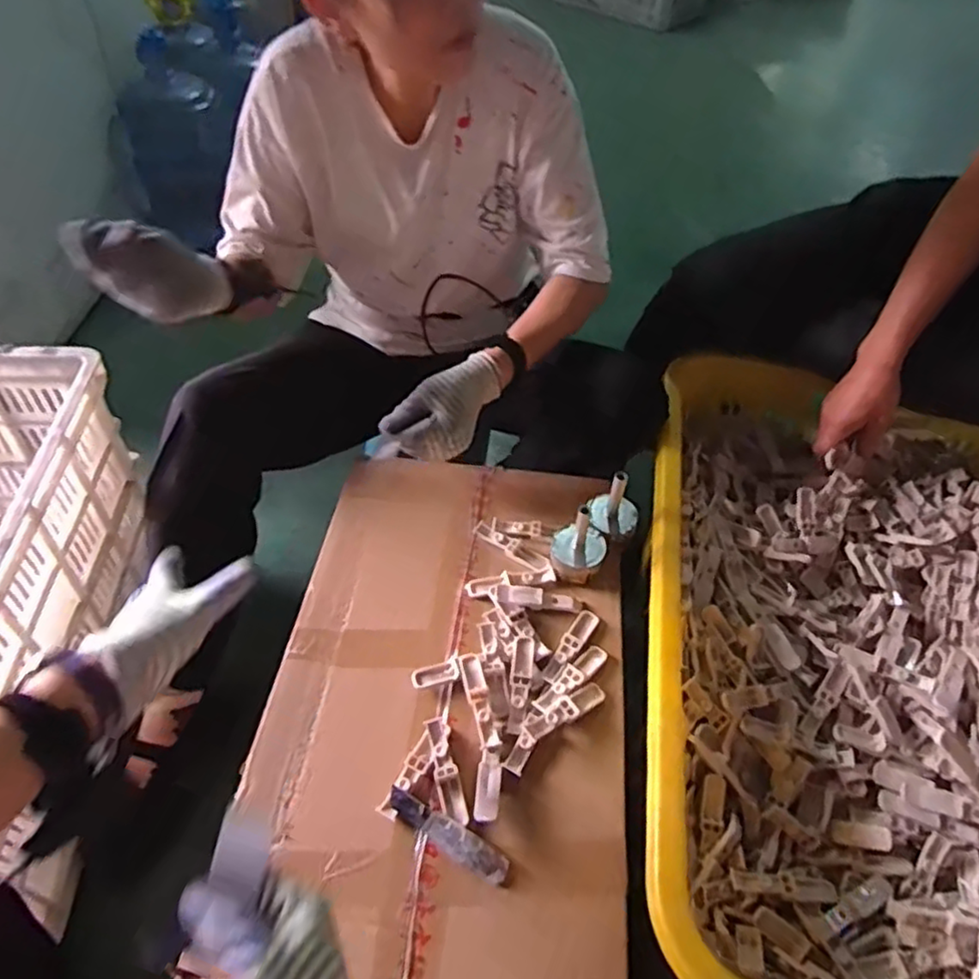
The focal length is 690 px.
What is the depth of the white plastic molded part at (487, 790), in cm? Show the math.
Edge pixels: (489, 749), (480, 824)
Real size ≈ 7.2 cm
Apparent size = √((489 - 480)² + (824 - 749)²) = 76 px
Distance = focal length × real size / apparent size = 690 × 7.2 / 76 = 65.4 cm
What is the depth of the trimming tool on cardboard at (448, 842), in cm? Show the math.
Edge pixels: (387, 797), (507, 875)
Real size ≈ 13.3 cm
Apparent size = √((507 - 387)² + (875 - 797)²) = 143 px
Distance = focal length × real size / apparent size = 690 × 13.3 / 143 = 64.2 cm
